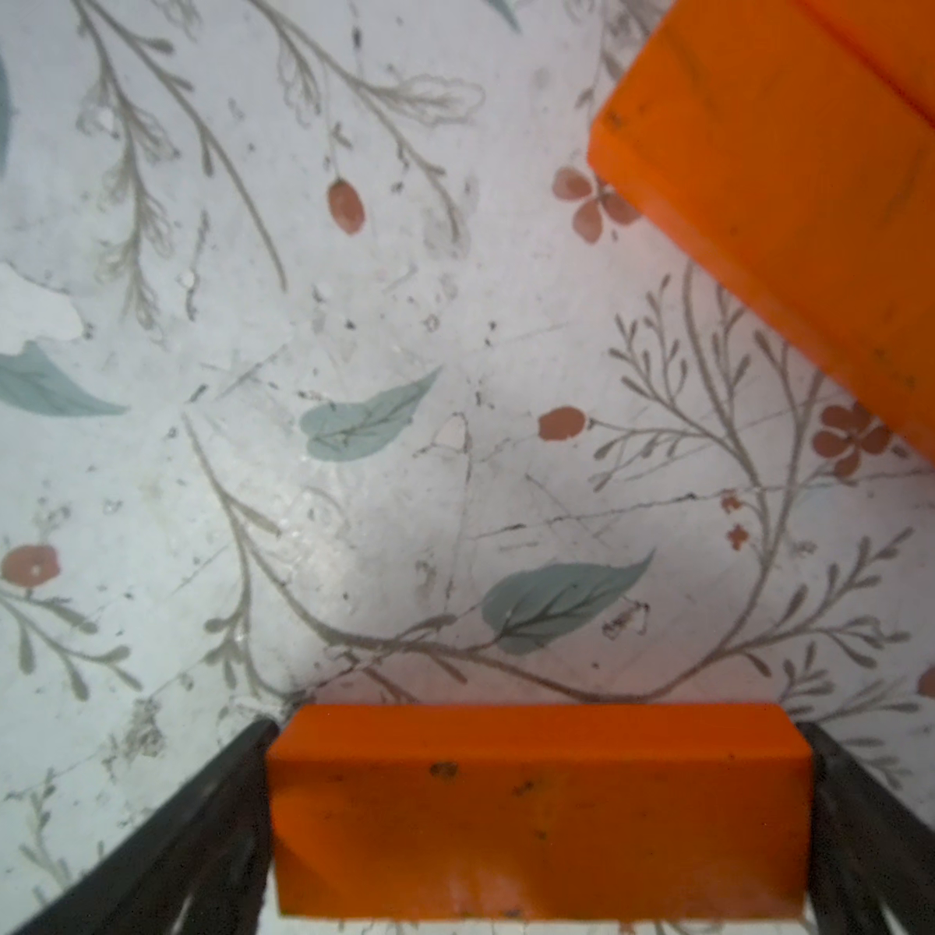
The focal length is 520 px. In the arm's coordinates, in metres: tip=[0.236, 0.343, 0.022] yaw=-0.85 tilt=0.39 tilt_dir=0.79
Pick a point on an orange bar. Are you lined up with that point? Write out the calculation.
Orange bar: at (540, 809)
Where the gripper would land: (540, 756)
Gap right in the picture ≈ 0.001 m
Gap up in the picture ≈ -0.001 m
Picture right, in the arm's axes = (cos(yaw), sin(yaw)) = (cos(-0.85), sin(-0.85)) = (0.660, -0.751)
Picture up, in the arm's axes = (-sin(yaw), cos(yaw)) = (0.751, 0.660)
Move = gap right × picture right + gap up × picture up = 0.001 × (0.660, -0.751) + (-0.001) × (0.751, 0.660) = (0.000, -0.001) m
Target = tip + move = (0.236, 0.343) + (0.000, -0.001) = (0.236, 0.342) m
Distance to move = √(0.000² + (-0.001)²) = 0.001 m
Lined up (within 0.02 m)? 0.001 < 0.02, so yes
